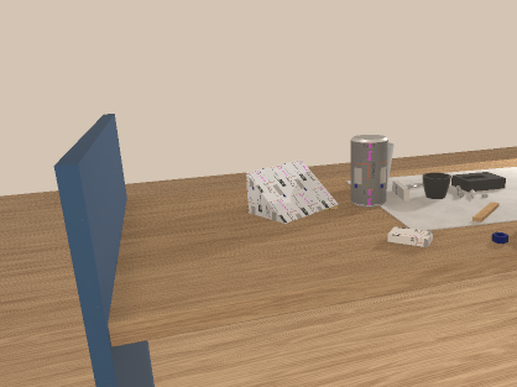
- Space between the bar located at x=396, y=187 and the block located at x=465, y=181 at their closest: 0.121 meters
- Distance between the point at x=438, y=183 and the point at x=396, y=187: 0.086 meters
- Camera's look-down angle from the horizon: 15°
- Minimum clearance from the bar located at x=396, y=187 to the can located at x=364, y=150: 0.033 meters
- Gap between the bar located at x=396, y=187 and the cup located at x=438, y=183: 0.032 meters
